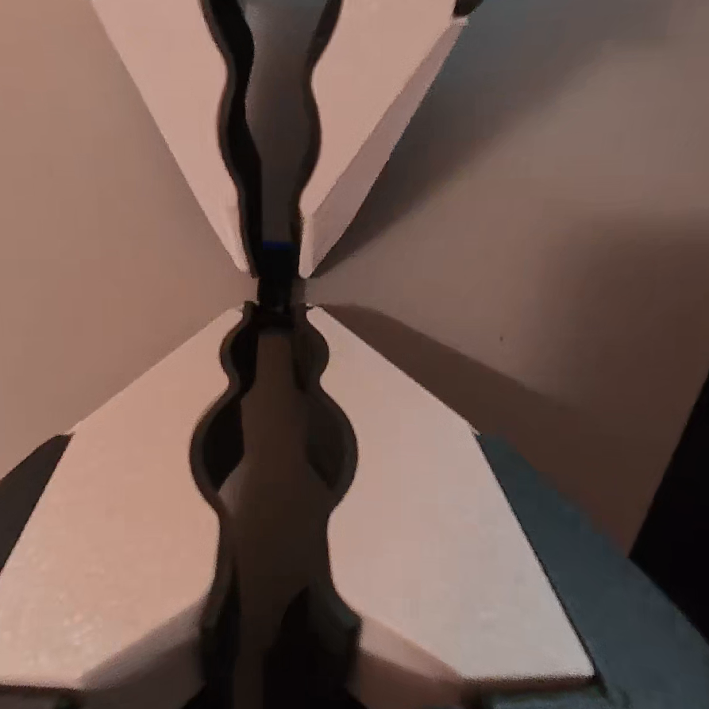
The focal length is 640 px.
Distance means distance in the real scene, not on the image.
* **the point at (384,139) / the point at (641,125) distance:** 0.090 m
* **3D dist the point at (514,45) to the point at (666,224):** 0.062 m
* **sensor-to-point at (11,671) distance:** 0.059 m
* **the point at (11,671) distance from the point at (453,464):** 0.060 m
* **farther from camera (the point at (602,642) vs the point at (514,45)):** the point at (514,45)
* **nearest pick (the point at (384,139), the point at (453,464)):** the point at (453,464)
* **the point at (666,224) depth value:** 0.174 m
